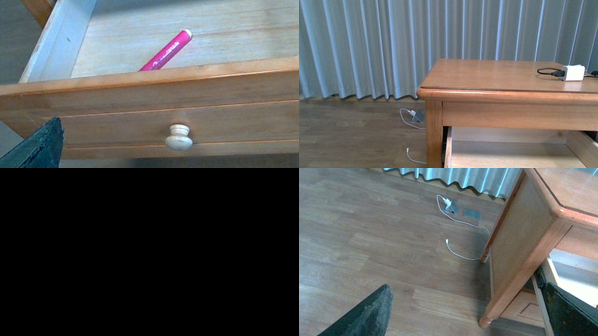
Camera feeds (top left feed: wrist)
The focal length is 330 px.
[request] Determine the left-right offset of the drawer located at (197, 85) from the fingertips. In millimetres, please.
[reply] right 17 mm
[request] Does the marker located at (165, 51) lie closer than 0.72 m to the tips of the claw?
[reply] yes
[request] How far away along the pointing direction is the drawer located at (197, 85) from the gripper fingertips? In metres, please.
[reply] 0.135 m
